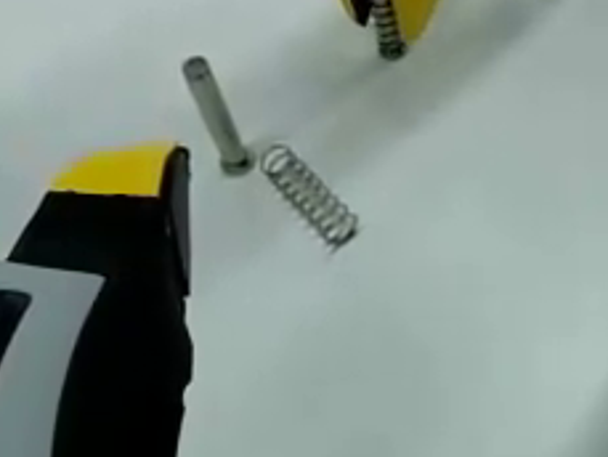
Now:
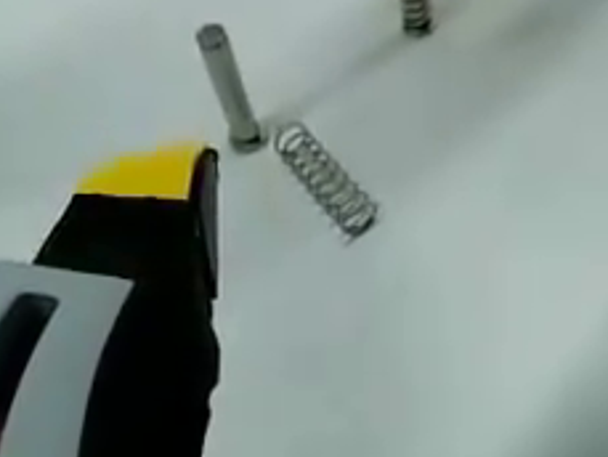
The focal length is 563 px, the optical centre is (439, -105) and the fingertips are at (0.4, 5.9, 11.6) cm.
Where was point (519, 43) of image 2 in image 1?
[495, 58]
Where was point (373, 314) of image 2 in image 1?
[356, 319]
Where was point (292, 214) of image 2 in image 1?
[278, 229]
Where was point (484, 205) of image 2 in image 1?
[460, 214]
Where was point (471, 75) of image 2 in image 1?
[448, 92]
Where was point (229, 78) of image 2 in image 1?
[215, 106]
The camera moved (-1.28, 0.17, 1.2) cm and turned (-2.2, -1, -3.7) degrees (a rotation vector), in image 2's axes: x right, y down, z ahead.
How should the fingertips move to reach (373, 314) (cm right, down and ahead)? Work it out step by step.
In image 1: (356, 319)
Lens distortion: too large to triangulate
Depth by eye ≈ 13.9 cm
Right of the camera ≈ -2.0 cm
Down from the camera ≈ 13.0 cm
From the fingertips = (right, down, depth) − fingertips = (-2.0, 13.0, 13.9) − (0.4, 5.9, 11.6) = (-2.4, 7.1, 2.3) cm
Would the fingertips close on that exact spot? no
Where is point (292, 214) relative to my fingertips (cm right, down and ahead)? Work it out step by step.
In image 1: (278, 229)
Lens distortion: too large to triangulate
Depth by eye ≈ 17.6 cm
Right of the camera ≈ -5.3 cm
Down from the camera ≈ 11.5 cm
From the fingertips = (right, down, depth) − fingertips = (-5.3, 11.5, 17.6) − (0.4, 5.9, 11.6) = (-5.7, 5.6, 6.0) cm
Would the fingertips close on that exact spot? no
